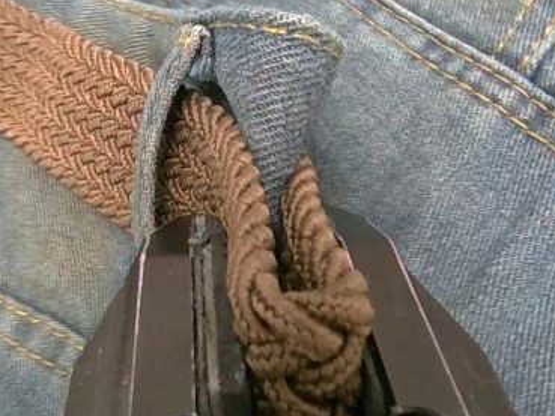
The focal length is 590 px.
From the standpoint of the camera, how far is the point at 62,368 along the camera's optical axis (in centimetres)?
10.2

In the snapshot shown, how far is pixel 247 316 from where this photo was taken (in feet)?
0.20

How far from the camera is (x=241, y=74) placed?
82 millimetres

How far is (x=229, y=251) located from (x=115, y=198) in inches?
1.38

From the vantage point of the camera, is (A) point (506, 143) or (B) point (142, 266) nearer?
(B) point (142, 266)

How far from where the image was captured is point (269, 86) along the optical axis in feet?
0.27

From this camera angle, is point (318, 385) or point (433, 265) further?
point (433, 265)

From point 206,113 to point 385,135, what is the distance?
0.04 metres

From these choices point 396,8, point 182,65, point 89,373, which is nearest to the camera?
point 89,373

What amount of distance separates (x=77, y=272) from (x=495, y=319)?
0.07 metres

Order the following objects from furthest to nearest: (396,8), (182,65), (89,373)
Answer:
(396,8) → (182,65) → (89,373)

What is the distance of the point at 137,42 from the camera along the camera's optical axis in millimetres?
106

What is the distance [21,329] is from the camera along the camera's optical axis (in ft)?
0.33

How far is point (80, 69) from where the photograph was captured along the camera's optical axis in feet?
0.33

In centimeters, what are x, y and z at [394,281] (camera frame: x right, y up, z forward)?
(1.3, -0.8, 7.0)

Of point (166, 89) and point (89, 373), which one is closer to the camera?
point (89, 373)

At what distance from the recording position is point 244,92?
8.2 centimetres

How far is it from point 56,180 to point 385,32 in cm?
7.0

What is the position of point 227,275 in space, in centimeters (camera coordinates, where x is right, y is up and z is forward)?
(-0.6, -0.8, 6.7)

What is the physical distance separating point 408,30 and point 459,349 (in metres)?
0.07

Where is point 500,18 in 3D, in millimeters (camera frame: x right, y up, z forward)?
(41, 35, 112)

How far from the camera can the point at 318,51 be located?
8.3 cm

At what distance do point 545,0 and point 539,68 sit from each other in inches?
0.56
